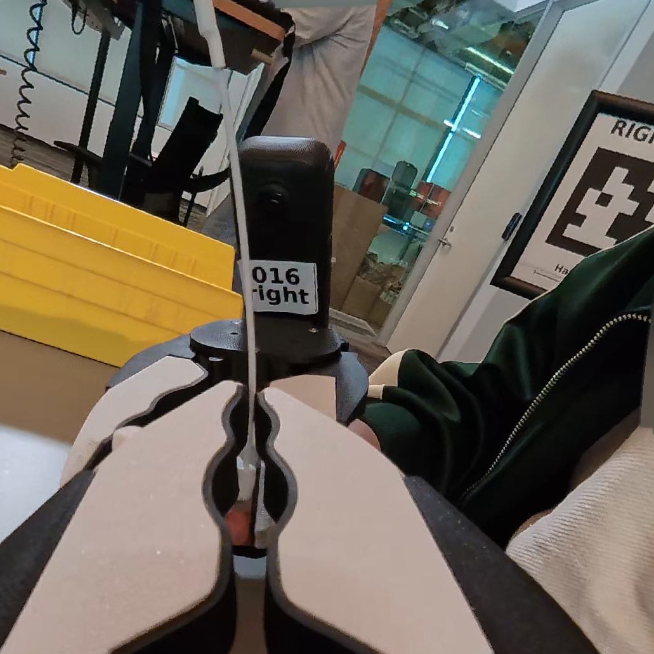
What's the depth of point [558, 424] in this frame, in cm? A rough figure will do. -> 33 cm.
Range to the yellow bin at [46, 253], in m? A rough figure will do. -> 0.39 m.
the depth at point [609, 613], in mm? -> 250 mm.
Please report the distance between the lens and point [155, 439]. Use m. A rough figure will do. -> 0.10 m.
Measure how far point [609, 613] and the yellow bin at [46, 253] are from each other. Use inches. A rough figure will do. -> 17 in.
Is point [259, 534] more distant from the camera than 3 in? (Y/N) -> Y.
